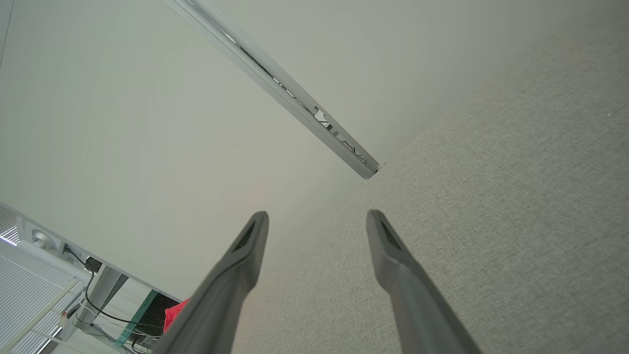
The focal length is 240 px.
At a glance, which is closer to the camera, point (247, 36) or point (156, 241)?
point (247, 36)

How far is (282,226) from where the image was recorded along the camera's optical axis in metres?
0.88

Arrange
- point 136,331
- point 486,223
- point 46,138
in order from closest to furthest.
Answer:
point 486,223, point 46,138, point 136,331

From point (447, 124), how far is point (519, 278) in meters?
0.28

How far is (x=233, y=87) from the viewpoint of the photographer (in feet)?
2.17

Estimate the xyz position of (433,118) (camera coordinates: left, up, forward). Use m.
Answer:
(-0.336, 0.221, 0.682)

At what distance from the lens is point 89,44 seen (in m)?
0.61

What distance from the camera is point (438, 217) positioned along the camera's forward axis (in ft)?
0.84

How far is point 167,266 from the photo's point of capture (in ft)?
3.31

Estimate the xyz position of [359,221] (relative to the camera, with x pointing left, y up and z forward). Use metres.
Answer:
(-0.070, -0.039, 0.376)

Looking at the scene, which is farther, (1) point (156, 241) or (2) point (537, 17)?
(1) point (156, 241)

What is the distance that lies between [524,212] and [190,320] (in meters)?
0.24

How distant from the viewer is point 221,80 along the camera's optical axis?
654 mm

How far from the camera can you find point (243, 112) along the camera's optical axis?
0.69m

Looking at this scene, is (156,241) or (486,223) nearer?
(486,223)

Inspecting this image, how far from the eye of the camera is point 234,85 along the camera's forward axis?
0.66m

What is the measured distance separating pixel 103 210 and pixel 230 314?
1101mm

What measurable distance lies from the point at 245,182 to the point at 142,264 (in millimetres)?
633

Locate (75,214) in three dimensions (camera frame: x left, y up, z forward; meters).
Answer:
(0.897, -0.070, 0.881)

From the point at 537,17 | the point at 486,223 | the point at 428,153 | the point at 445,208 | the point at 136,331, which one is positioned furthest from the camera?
the point at 136,331

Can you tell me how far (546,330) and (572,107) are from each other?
205 millimetres

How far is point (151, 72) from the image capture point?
64.4 cm

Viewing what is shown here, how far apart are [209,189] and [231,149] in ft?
0.56
